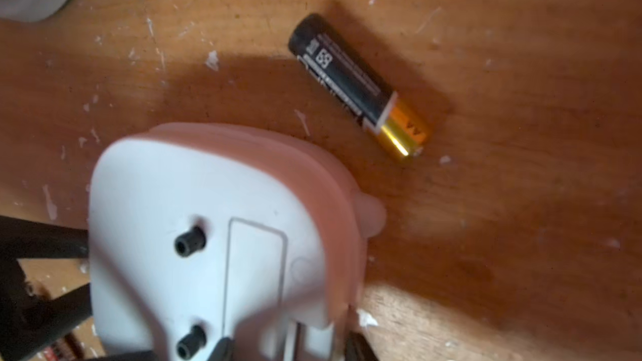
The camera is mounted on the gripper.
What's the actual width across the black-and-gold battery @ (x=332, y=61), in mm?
12 millimeters
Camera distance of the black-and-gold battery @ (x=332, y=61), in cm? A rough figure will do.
10 centimeters
